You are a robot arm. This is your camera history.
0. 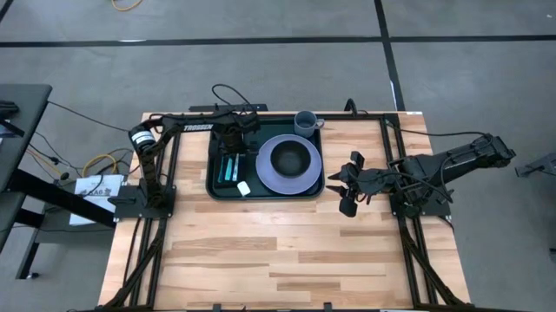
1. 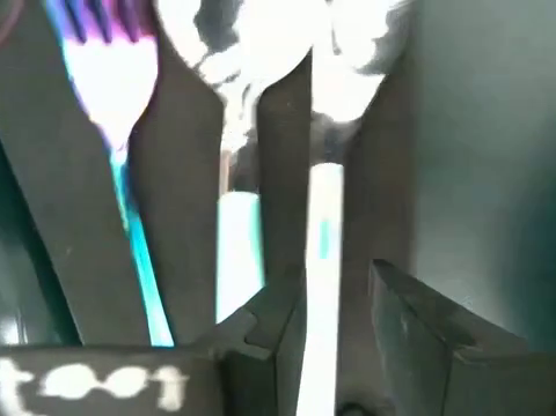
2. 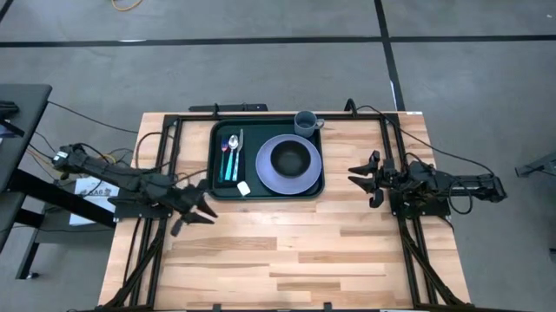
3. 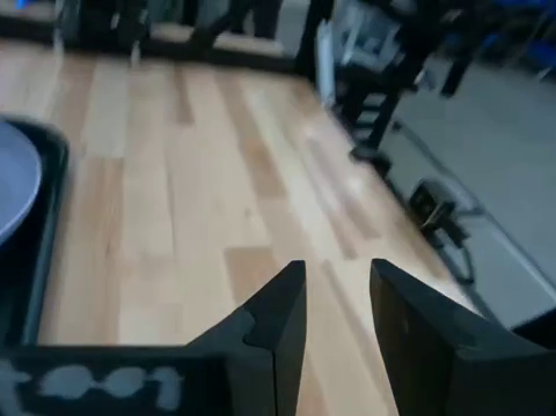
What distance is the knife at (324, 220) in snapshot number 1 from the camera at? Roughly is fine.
4in.

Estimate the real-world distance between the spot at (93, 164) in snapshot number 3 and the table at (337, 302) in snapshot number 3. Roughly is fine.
12in.

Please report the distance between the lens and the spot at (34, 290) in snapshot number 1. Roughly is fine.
5in.

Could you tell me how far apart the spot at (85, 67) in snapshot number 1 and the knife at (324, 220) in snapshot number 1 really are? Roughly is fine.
3in.

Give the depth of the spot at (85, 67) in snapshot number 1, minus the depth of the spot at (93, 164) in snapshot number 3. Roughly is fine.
-12in.

